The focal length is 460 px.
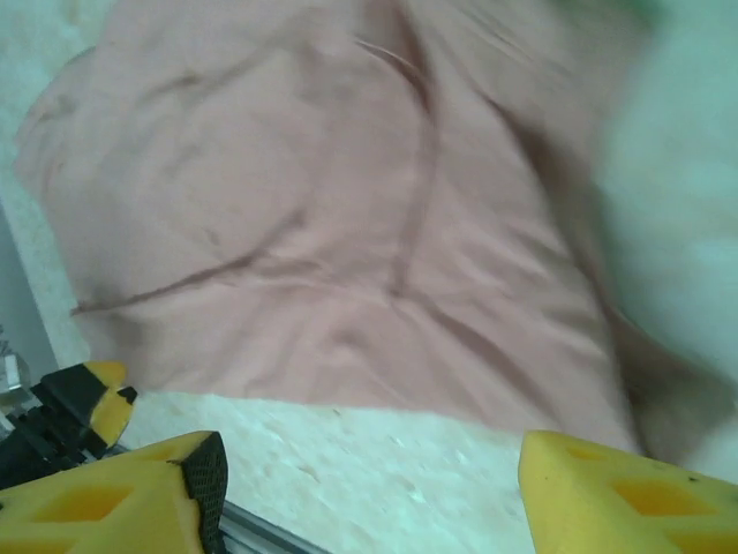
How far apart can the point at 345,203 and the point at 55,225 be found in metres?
0.45

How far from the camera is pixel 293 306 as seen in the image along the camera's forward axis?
331 mm

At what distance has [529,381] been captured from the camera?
23.4 cm

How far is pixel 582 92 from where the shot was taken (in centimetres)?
18.7

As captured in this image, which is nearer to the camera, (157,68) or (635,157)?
(635,157)

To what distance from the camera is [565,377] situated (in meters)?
0.21

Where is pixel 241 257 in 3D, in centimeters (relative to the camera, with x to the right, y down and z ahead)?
(-9.8, -1.8, 34.9)

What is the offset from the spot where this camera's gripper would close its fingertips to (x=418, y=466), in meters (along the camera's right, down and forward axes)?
(0.033, 0.091, 0.215)

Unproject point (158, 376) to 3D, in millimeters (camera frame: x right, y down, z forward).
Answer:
(-233, 105, 499)

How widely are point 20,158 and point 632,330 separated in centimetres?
66.2

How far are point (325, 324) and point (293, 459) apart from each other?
0.494 feet

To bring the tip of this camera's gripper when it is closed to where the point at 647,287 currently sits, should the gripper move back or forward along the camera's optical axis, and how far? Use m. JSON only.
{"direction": "forward", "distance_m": 0.101}

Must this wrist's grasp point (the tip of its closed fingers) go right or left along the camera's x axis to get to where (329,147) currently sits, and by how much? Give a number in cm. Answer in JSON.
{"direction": "left", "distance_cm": 2.4}

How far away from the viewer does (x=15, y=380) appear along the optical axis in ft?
1.43

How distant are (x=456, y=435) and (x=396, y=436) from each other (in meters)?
0.05

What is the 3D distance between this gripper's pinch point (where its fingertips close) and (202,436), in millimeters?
34

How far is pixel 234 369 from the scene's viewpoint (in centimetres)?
40.5

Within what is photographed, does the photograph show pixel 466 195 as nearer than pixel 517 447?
Yes

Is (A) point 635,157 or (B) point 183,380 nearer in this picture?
(A) point 635,157

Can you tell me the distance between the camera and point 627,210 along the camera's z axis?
190 millimetres

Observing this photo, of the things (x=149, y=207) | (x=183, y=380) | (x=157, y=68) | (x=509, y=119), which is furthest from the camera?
(x=183, y=380)

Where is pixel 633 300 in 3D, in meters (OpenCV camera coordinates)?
(0.117, 0.008, 0.199)

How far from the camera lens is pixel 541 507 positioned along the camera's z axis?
8.3 centimetres

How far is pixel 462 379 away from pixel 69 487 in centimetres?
22.0

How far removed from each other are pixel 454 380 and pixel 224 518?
1.267ft

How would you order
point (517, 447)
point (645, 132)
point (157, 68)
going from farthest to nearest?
point (157, 68) → point (517, 447) → point (645, 132)

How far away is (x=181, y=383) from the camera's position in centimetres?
47.2
